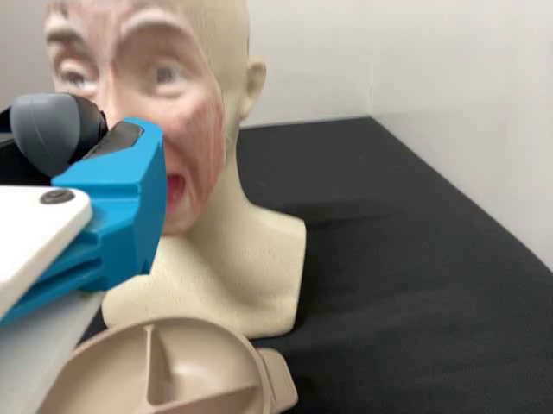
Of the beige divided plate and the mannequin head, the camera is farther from the beige divided plate.
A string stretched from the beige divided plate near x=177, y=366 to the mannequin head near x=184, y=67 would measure 24cm.
